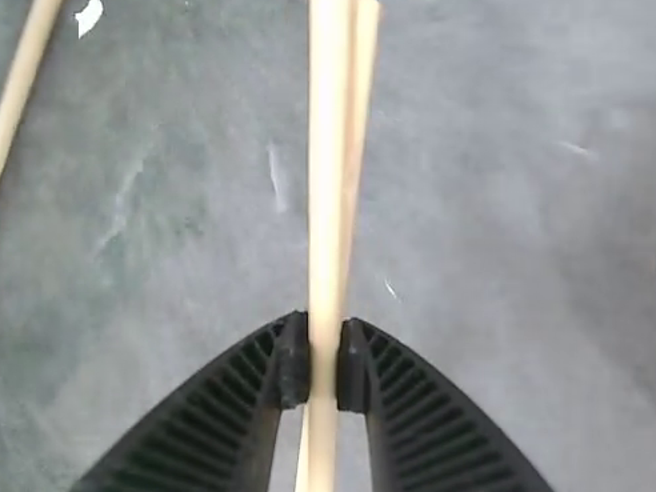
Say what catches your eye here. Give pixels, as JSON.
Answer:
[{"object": "single chopstick", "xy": [327, 116]}]

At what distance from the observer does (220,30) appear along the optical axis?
171 millimetres

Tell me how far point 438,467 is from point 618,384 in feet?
0.506

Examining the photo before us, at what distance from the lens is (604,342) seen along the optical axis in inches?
8.16

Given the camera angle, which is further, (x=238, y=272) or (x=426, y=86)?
(x=238, y=272)

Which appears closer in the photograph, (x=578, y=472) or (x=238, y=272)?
(x=238, y=272)

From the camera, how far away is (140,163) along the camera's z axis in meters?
0.185

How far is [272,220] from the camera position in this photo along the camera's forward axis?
7.54 inches

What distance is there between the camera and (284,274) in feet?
0.649

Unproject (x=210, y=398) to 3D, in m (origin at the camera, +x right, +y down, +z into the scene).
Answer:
(-0.020, 0.025, 0.102)

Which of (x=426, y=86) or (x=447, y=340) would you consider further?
(x=447, y=340)

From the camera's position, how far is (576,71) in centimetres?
17.5

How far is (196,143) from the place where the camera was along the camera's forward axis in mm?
183

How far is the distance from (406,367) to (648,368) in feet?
0.466

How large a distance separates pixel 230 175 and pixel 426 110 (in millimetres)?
63

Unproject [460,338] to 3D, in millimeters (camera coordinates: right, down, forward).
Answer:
(46, 32, 207)

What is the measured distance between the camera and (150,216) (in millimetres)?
191

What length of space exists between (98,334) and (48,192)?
0.161 ft
